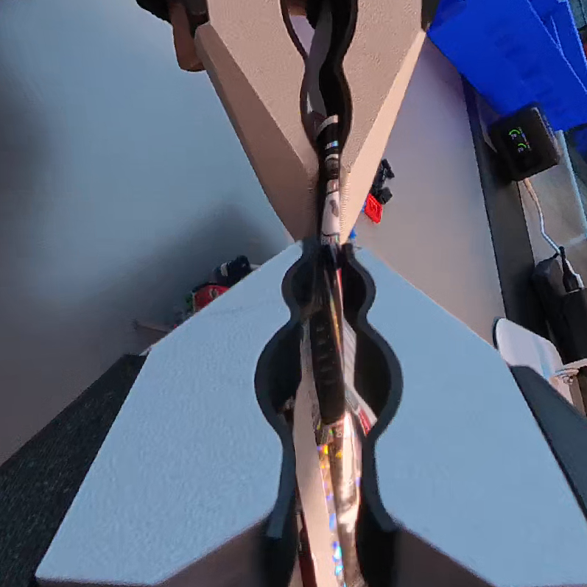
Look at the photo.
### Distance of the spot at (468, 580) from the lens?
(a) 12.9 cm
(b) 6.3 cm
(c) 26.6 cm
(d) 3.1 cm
b

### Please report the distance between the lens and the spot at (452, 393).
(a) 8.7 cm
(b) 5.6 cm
a

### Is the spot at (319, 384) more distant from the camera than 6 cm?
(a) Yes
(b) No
a

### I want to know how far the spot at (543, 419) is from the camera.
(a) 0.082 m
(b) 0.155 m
a

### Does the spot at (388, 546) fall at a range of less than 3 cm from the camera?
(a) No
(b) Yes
a

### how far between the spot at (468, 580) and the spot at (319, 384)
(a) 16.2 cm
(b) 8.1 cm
b

